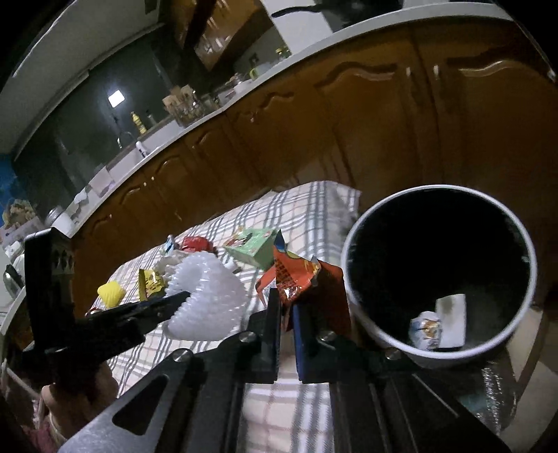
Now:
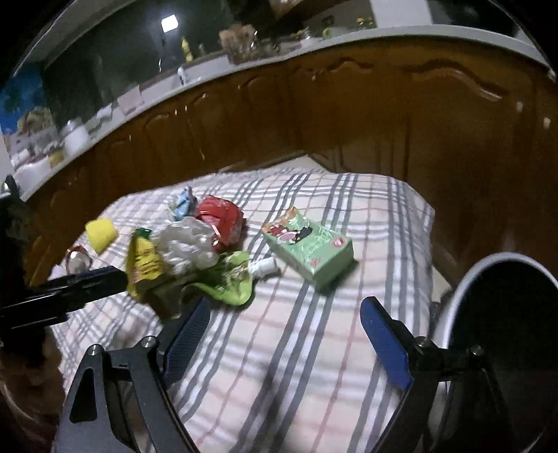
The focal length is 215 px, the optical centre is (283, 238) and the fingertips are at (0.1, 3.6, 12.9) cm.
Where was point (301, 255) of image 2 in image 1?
[245, 249]
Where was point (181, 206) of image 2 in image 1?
[168, 250]
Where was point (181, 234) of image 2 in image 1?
[171, 261]
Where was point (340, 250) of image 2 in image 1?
[267, 238]
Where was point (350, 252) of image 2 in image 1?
[276, 238]
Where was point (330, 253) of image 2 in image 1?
[261, 242]
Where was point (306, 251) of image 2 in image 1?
[249, 246]
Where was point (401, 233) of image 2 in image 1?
[316, 215]
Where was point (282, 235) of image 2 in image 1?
[235, 244]
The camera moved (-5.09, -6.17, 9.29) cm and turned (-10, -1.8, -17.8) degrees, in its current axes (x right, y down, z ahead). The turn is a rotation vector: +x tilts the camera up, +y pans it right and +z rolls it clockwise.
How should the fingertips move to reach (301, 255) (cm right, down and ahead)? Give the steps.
In image 1: (245, 249)
Lens distortion: small
Corrected for the turn = (245, 249) rotated by (10, 1.8, 17.8) degrees = (256, 201)
Parallax in y = 201 - 255 = -54 px
Pixels from centre = 201 - 238 = -37 px
Depth = (focal length * move down - pixels from centre * move ahead) / parallax = (215 * (-6.17) - (-37) * 9.29) / (-54) = (-1326.55 - (-343.73)) / (-54) = -982.82 / (-54) = 18.2 cm
Right of the camera = (x - centre x) * depth / focal length = (301 - 283) * 18.2 / 215 = 1.5 cm
Down from the camera = (y - centre y) * depth / focal length = (255 - 238) * 18.2 / 215 = 1.4 cm
From the fingertips = (right, down, depth) - fingertips = (1.5, 1.4, 18.2) - (0.1, 3.6, 12.9) = (1.4, -2.2, 5.3) cm
Between the fingers? no
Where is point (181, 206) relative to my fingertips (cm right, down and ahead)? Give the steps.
In image 1: (168, 250)
Lens distortion: large, but it has little effect on this depth
Corrected for the turn = (168, 250) rotated by (10, 1.8, 17.8) degrees = (182, 178)
Parallax in y = 178 - 206 = -28 px
Pixels from centre = 178 - 238 = -60 px
Depth = (focal length * move down - pixels from centre * move ahead) / parallax = (215 * (-6.17) - (-60) * 9.29) / (-28) = (-1326.55 - (-557.4)) / (-28) = -769.15 / (-28) = 27.5 cm
Right of the camera: about -14.4 cm
Down from the camera: about -4.4 cm
From the fingertips = (right, down, depth) - fingertips = (-14.4, -4.4, 27.5) - (0.1, 3.6, 12.9) = (-14.5, -8.0, 14.6) cm
Between the fingers? no
